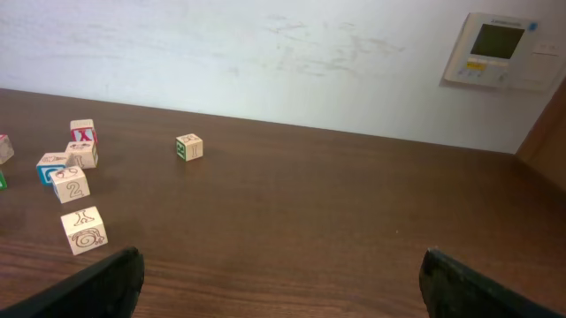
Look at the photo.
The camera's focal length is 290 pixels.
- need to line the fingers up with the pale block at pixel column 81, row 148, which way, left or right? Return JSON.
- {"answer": "left"}
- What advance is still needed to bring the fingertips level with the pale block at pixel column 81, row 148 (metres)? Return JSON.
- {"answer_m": 0.282}
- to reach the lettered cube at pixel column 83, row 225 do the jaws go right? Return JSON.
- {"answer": false}
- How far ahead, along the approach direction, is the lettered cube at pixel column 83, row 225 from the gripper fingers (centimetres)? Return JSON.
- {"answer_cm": 14.8}
